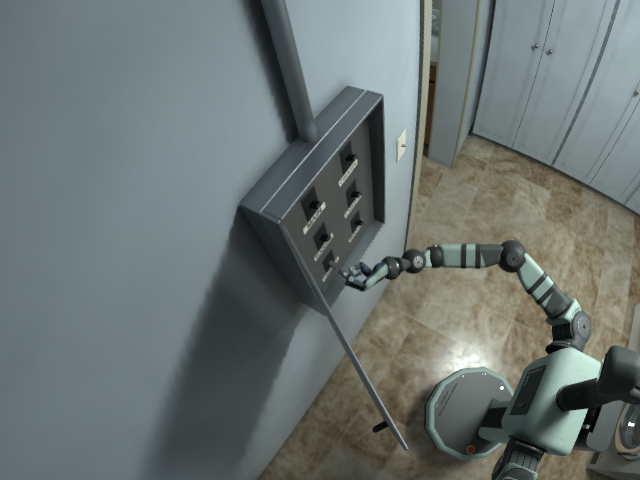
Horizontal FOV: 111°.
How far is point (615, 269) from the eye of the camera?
72.33 inches

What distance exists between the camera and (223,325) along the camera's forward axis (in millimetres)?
658

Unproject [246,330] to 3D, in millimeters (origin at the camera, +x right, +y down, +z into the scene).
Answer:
(-176, 216, 754)

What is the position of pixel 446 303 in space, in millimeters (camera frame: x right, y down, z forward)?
(825, 414, 2012)

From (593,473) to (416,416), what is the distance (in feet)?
4.517

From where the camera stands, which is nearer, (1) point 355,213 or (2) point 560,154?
(1) point 355,213

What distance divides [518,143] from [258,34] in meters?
2.677

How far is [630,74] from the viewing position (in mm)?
1249

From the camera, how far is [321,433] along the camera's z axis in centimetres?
173.7

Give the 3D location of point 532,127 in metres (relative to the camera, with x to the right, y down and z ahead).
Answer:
(1.699, -0.899, 2.145)

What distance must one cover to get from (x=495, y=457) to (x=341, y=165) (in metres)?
1.926

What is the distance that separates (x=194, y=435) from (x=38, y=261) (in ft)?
2.271

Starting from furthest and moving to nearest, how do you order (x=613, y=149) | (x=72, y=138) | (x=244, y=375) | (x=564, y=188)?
(x=564, y=188) → (x=613, y=149) → (x=244, y=375) → (x=72, y=138)

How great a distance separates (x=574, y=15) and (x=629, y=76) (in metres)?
0.548

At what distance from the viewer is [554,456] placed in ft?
4.456

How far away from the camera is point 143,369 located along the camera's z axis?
48.7 centimetres

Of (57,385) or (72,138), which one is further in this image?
(57,385)

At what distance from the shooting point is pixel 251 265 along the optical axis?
65.7 cm

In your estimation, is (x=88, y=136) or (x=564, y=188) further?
(x=564, y=188)

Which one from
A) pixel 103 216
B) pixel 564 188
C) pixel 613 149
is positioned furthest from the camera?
pixel 564 188

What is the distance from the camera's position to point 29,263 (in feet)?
0.849

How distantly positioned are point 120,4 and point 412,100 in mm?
1019

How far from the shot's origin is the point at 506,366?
1729 millimetres
